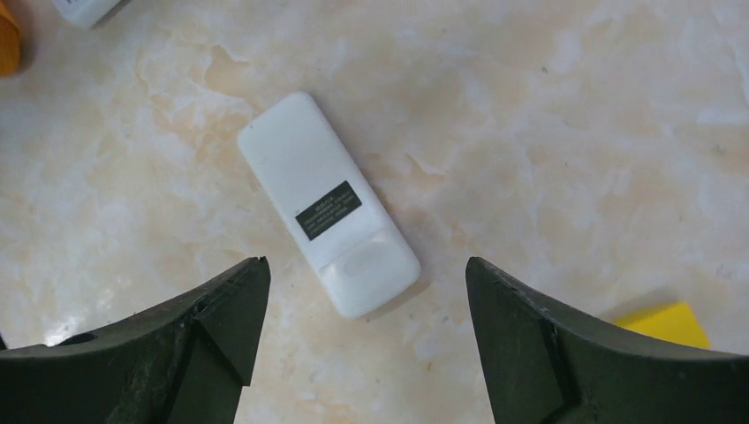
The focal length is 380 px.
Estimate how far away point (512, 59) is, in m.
0.22
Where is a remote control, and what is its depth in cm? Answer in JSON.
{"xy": [327, 203], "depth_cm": 21.8}
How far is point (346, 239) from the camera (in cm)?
21.5
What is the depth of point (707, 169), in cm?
20.2
